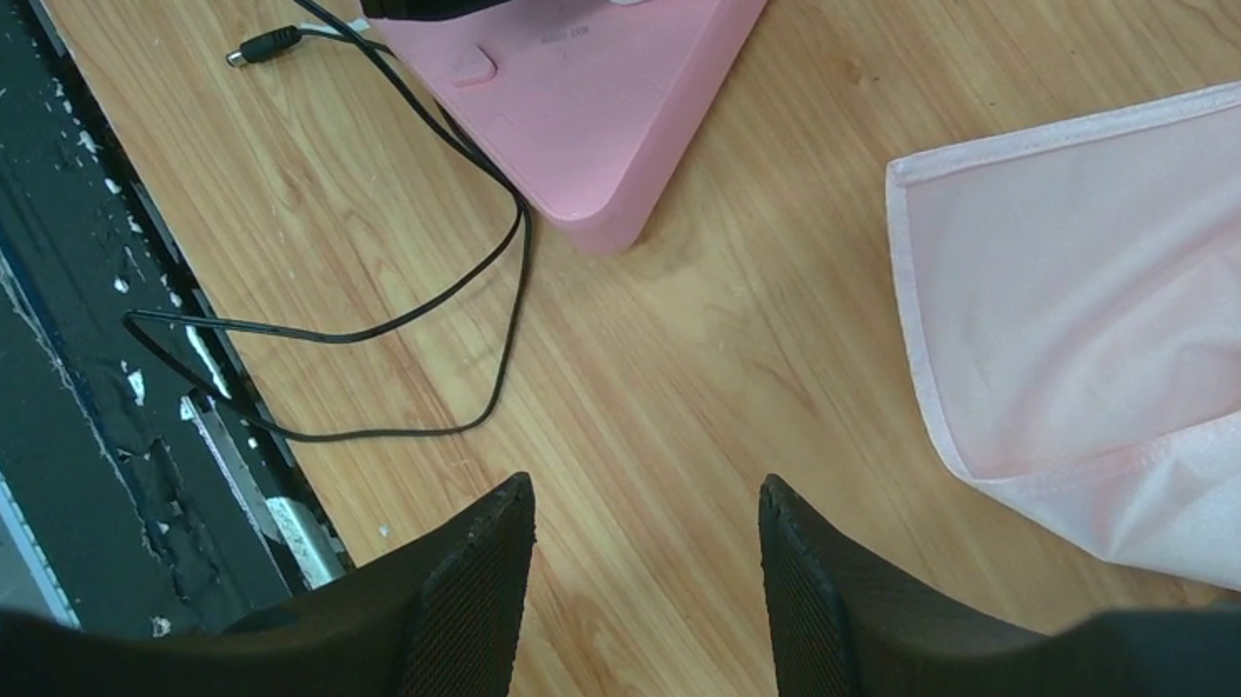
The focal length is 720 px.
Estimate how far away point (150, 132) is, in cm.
30.1
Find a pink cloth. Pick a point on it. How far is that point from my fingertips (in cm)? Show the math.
Where the fingertips would meet: pixel (645, 490), depth: about 14.9 cm
Pink cloth: pixel (1140, 257), depth: about 22.7 cm
Forward = object depth - fingertip depth = 22.7 - 14.9 = 7.8 cm
Right of the fingertips: about 15.4 cm
Down from the fingertips: about -6.4 cm
Straight-line distance = sqrt(forward^2 + right^2 + down^2) = sqrt(7.8^2 + 15.4^2 + (-6.4)^2) = 18.4 cm
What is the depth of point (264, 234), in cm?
29.2
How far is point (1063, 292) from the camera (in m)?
0.231
